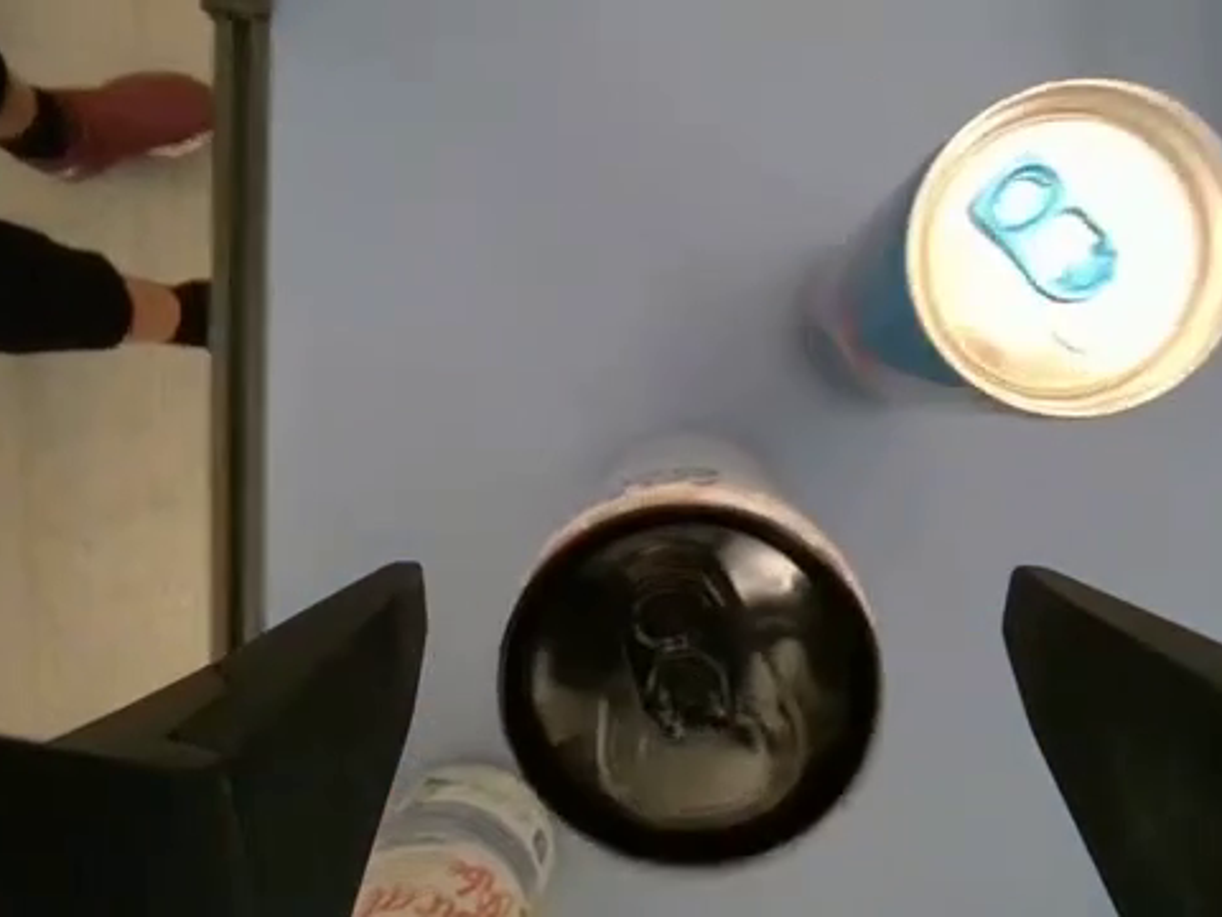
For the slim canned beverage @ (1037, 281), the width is 52 millimeters.
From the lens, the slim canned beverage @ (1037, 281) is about 122 millimeters away.
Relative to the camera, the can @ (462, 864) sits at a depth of 222 millimeters.
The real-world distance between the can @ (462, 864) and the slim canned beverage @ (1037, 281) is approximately 200 millimeters.
